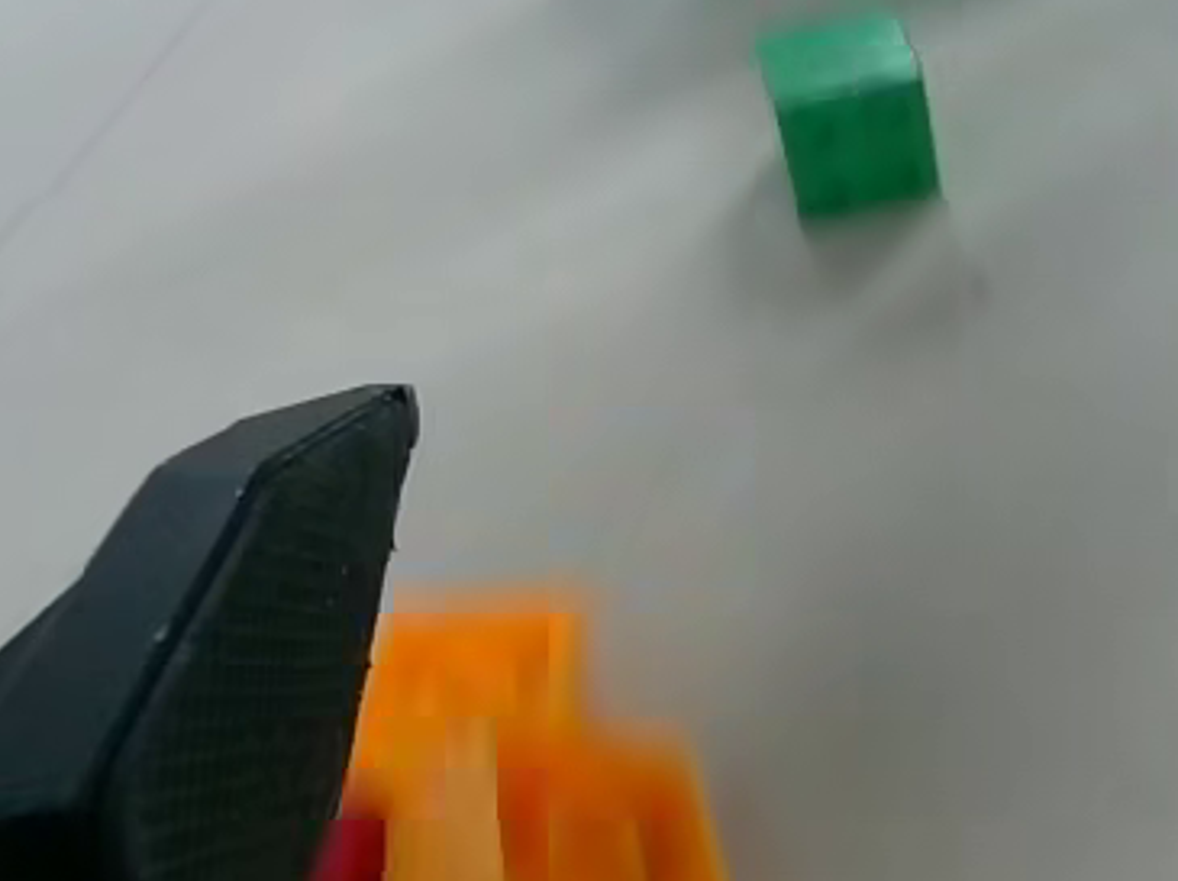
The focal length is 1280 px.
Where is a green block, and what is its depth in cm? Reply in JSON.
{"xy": [843, 82], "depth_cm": 27.3}
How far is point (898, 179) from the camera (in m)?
0.287
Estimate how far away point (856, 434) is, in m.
0.234
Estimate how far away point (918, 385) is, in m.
0.242
